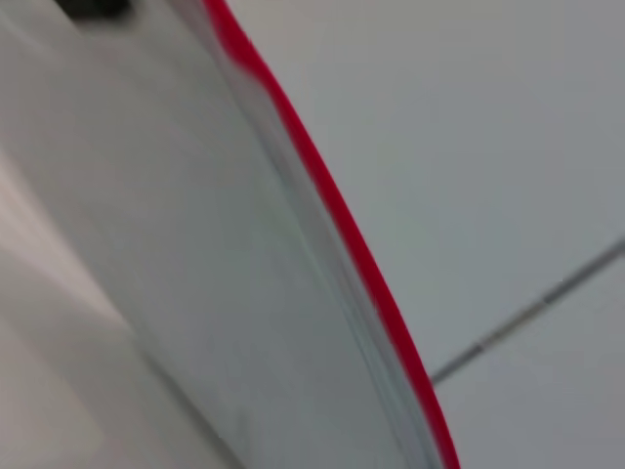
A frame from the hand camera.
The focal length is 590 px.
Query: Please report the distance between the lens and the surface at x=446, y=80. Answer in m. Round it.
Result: Close to 0.33 m.
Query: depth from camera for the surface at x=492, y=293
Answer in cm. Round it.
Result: 34 cm, roughly.
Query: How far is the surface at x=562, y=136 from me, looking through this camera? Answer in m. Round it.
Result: It's about 0.31 m away.
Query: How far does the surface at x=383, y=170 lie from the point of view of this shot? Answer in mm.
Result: I'd estimate 354 mm.
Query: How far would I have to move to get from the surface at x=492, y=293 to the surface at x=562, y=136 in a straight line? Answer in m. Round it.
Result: Around 0.10 m, point to point.
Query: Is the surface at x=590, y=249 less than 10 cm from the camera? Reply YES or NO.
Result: NO.
